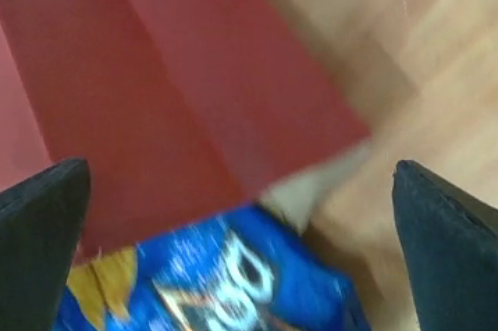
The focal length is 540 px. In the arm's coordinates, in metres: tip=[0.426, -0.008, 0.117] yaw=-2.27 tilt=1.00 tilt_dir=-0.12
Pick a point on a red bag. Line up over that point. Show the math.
Red bag: pixel (32, 6)
Where the gripper would land: (405, 135)
Error right in the image ≈ -0.077 m
Error up in the image ≈ 0.049 m
Image right, in the arm's axes = (cos(yaw), sin(yaw)) = (cos(-2.27), sin(-2.27)) = (-0.644, -0.765)
Image up, in the arm's axes = (-sin(yaw), cos(yaw)) = (0.765, -0.644)
Move = error right × image right + error up × image up = -0.077 × (-0.644, -0.765) + 0.049 × (0.765, -0.644) = (0.087, 0.027) m
New position = tip + move = (0.426, -0.008) + (0.087, 0.027) = (0.513, 0.019) m
Distance to move = √(0.087² + 0.027²) = 0.091 m
Lined up to begin with (within 0.02 m)? 0.091 ≥ 0.02, so no
